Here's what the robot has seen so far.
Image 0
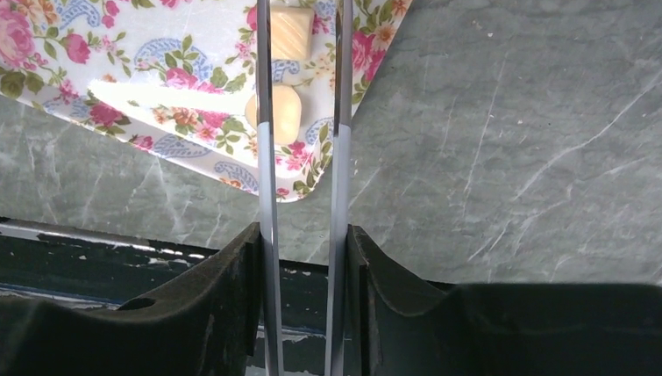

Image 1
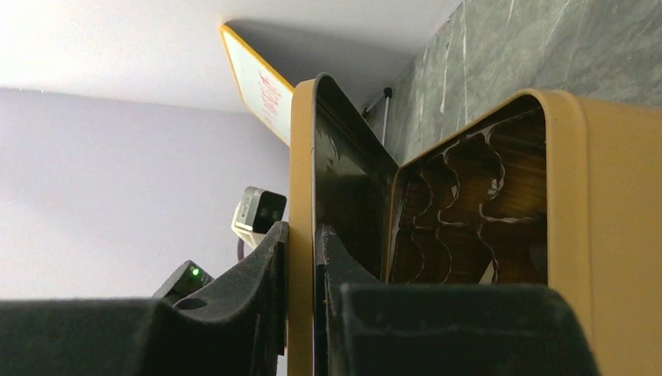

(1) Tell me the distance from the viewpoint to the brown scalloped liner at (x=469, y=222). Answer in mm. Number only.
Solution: 222
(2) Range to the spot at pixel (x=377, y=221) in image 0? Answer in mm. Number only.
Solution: 266
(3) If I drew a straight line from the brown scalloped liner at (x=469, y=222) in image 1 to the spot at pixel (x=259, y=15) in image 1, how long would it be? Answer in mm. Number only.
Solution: 336
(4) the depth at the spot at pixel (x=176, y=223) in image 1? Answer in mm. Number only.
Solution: 817
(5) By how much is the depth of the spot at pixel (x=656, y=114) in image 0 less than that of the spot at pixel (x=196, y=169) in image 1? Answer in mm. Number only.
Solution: 605
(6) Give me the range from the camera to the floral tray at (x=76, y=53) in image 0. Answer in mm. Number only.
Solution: 209
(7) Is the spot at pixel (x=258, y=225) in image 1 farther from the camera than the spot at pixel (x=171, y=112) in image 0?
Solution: yes
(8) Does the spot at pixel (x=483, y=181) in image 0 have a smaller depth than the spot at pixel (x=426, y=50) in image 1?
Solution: yes
